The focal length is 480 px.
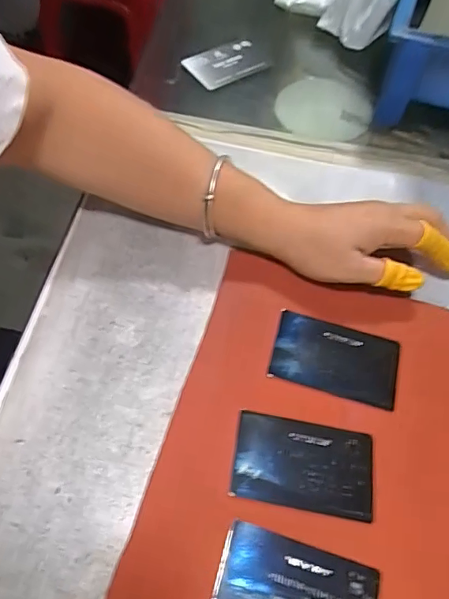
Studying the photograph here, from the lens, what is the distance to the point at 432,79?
0.427 m

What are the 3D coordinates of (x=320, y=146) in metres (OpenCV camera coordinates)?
(0.085, -0.138, 0.450)

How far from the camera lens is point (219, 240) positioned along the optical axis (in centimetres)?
37.8

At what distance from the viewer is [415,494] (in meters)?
0.292

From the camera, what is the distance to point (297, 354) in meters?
0.329

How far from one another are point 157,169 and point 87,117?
0.059m

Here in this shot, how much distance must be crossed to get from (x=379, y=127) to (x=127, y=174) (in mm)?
267

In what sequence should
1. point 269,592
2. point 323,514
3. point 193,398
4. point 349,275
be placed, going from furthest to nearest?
point 349,275
point 193,398
point 323,514
point 269,592

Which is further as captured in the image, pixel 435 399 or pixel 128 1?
pixel 128 1

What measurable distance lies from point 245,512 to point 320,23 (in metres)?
0.501

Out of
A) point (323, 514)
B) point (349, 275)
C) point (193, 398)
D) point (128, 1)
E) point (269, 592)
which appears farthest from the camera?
point (128, 1)

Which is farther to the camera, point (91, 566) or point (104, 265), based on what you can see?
point (104, 265)

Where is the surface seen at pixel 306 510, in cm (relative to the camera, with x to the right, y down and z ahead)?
(4.7, 12.2, 27.8)

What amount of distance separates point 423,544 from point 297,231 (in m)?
0.207

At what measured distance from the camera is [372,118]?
482 mm

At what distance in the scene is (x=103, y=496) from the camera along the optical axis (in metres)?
0.275

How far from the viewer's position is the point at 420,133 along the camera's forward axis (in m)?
0.477

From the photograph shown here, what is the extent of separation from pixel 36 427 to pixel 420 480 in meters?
0.238

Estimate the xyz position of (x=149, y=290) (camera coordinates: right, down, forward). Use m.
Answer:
(-0.057, -0.006, 0.352)

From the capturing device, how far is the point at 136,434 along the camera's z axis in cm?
29.7

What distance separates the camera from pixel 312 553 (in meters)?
0.267
